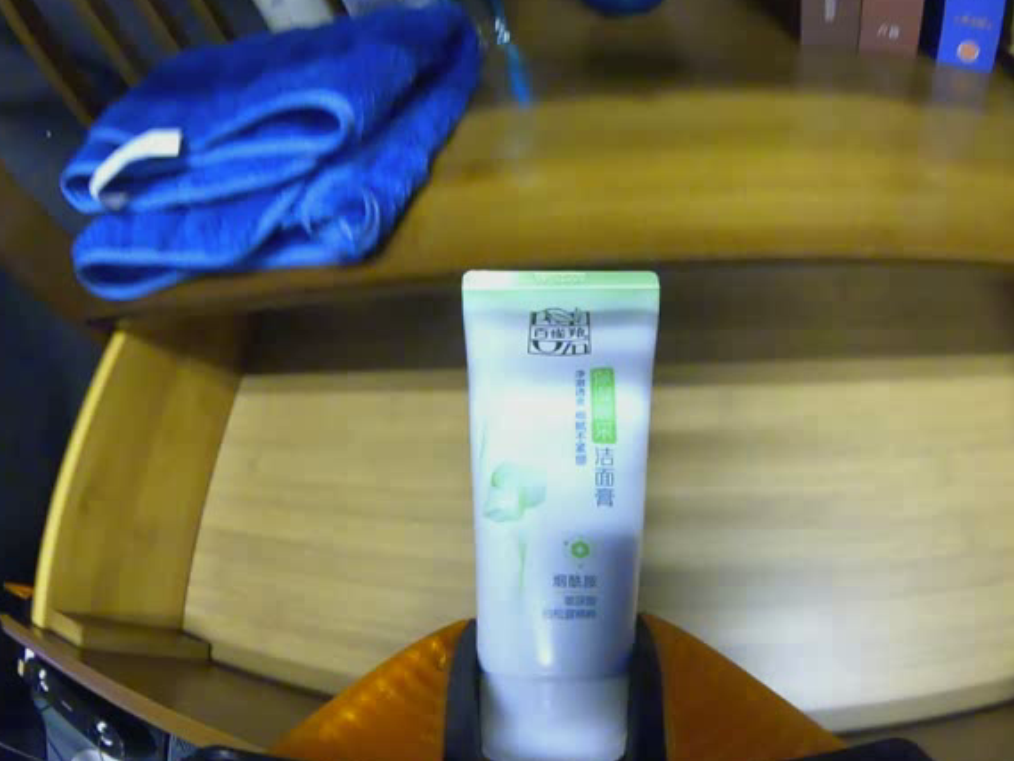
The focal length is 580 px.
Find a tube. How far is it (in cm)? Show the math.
Position in the image: (560, 480)
Opposite edges: (474, 523), (644, 523)
Apparent size = 644 - 474 = 170 px
Actual size ~ 3.4 cm
Depth = focal length * actual size / apparent size = 580 * 3.4 / 170 = 11.6 cm
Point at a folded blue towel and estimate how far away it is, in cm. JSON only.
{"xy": [271, 159], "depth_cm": 18.3}
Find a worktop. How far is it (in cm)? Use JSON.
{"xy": [761, 177], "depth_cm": 18.9}
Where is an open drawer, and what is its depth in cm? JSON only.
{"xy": [886, 515], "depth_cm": 23.1}
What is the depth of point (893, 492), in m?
0.23
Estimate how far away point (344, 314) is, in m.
0.35
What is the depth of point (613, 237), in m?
0.18
